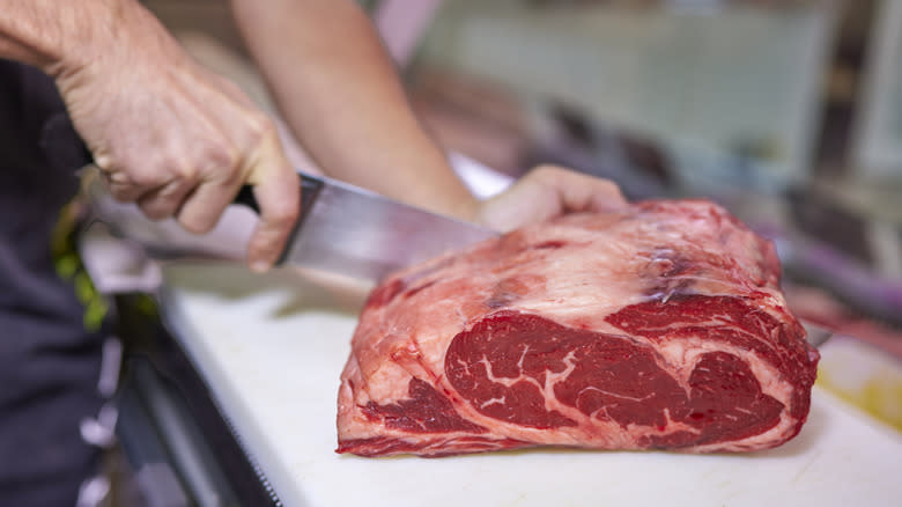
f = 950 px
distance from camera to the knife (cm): 52.6
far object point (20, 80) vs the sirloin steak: point (20, 80)
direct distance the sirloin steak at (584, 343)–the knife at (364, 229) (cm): 15.2
